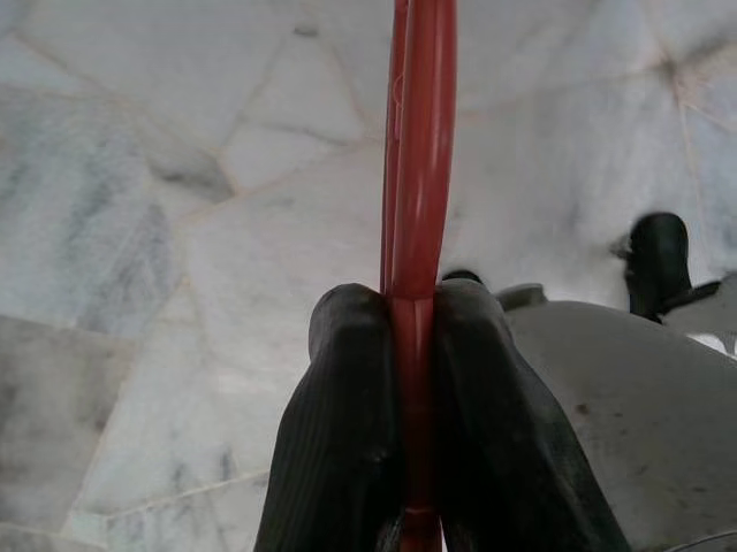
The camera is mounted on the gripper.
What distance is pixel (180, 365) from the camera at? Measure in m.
Approximately 0.667 metres

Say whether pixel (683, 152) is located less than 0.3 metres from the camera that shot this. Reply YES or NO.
NO

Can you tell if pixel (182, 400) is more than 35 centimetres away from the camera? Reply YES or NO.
YES

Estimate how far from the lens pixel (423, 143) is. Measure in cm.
Approximately 7.1 centimetres

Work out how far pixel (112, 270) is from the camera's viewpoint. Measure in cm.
Approximately 65.9 centimetres

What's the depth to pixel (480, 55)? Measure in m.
Approximately 0.593 metres

